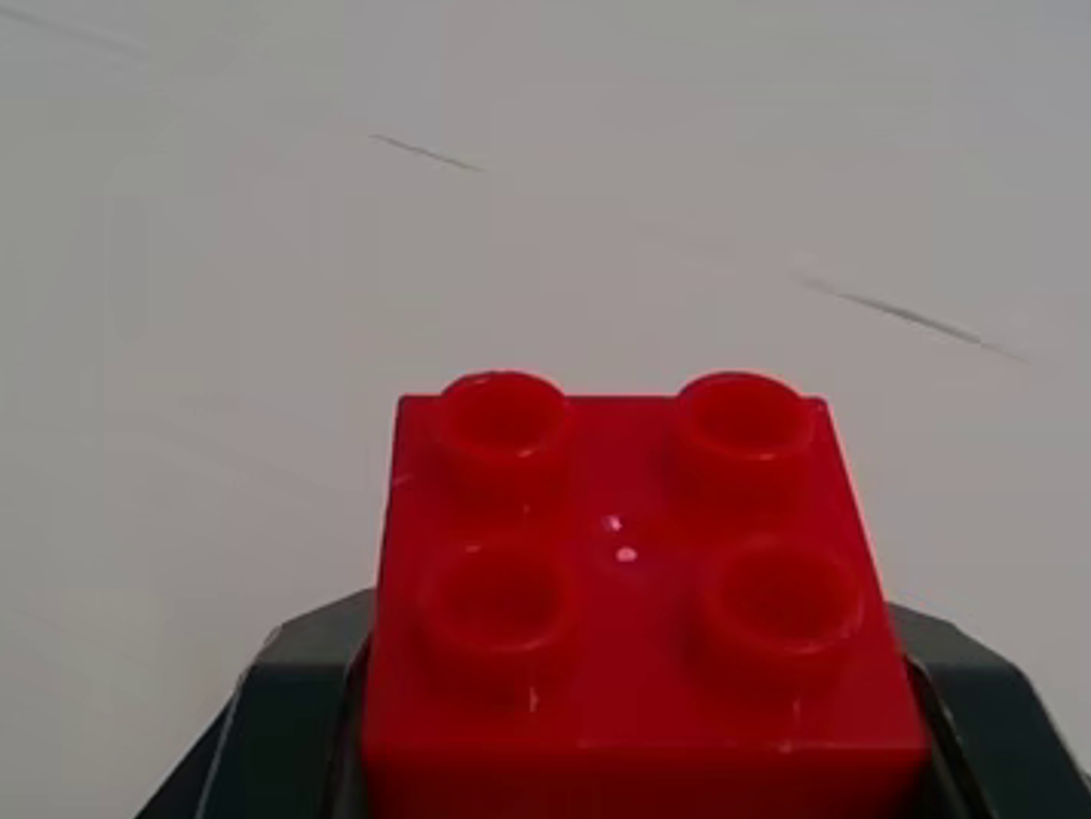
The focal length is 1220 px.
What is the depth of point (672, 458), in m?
0.081
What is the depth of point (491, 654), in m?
0.067
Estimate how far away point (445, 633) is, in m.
0.067
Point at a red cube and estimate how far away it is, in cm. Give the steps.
Pixel: (645, 725)
Endpoints: (366, 702), (911, 702)
Size in the image = 911 - 366 = 545 px
True size ~ 3.1 cm
Distance from the camera = focal length * true size / size in the image = 1220 * 3.1 / 545 = 6.9 cm
